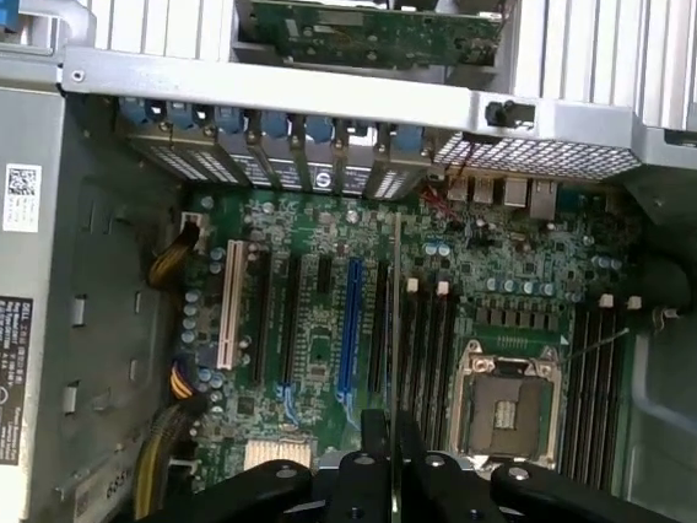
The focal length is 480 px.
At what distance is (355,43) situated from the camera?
317 millimetres

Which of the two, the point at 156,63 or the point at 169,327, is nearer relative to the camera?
the point at 156,63

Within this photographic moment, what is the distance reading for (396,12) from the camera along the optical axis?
0.282m

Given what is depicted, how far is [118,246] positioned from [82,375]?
0.065 metres

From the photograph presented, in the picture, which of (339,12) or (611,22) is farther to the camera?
(611,22)

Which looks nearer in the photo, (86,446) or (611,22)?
(86,446)

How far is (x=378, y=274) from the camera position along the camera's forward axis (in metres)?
0.336

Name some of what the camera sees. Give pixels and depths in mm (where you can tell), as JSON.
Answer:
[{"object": "ram", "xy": [398, 309]}, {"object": "CPU socket", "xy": [501, 404], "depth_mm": 336}]

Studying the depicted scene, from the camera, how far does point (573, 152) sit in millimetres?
214

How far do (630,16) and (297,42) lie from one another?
0.262 metres

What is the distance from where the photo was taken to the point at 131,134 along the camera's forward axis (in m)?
0.227

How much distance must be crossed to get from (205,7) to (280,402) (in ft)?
0.957

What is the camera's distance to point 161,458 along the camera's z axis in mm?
249

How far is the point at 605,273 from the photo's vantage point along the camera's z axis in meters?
0.344

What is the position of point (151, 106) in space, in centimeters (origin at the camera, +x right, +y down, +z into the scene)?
(-8.9, -7.0, 21.9)

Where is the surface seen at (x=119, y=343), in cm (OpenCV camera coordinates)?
(-12.2, 4.4, 25.5)

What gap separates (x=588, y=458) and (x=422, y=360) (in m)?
0.141

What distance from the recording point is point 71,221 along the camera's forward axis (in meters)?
0.198
